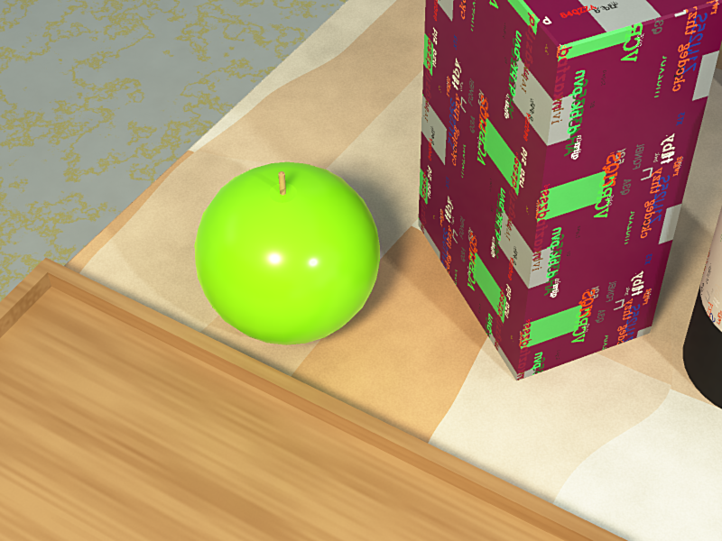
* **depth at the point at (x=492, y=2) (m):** 0.438
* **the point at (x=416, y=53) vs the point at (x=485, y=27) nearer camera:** point at (x=485, y=27)
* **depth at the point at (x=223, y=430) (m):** 0.510
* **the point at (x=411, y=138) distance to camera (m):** 0.624
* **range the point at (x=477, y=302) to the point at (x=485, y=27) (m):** 0.134
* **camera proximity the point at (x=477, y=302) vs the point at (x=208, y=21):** point at (x=477, y=302)
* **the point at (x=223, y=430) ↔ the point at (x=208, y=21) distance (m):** 1.559
